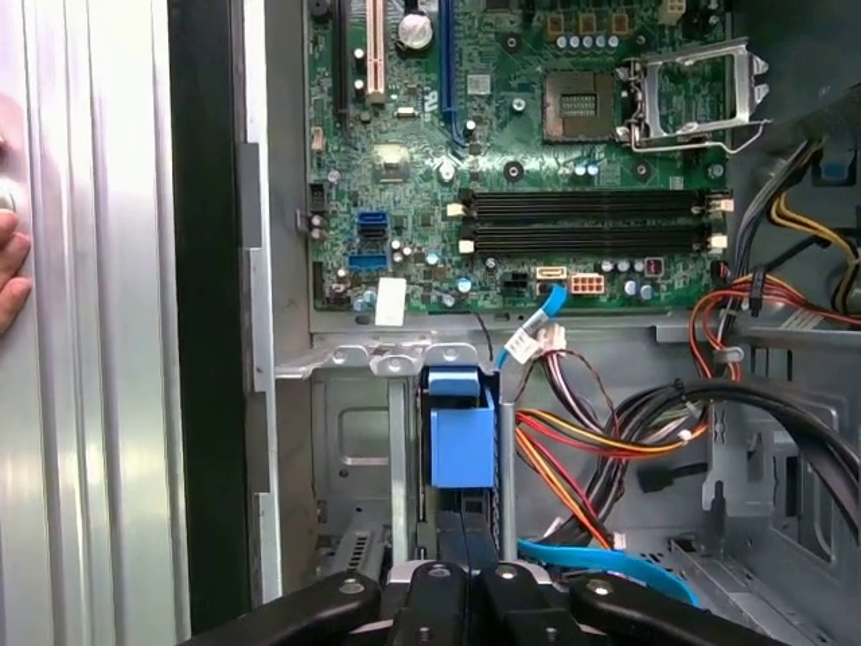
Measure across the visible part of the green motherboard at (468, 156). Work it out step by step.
True size ≈ 24.1 cm
Opposite edges: (310, 156), (724, 156)
Apparent size = 724 − 310 = 414 px
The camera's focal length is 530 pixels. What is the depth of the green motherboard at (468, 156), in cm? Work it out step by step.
Depth = focal length × true size ÷ apparent size = 530 × 24.1 ÷ 414 = 30.9 cm
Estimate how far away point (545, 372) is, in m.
0.311
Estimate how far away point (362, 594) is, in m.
0.103
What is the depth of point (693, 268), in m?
0.311
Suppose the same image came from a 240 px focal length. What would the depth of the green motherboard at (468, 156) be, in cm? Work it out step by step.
Depth = focal length × true size ÷ apparent size = 240 × 24.1 ÷ 414 = 14.0 cm
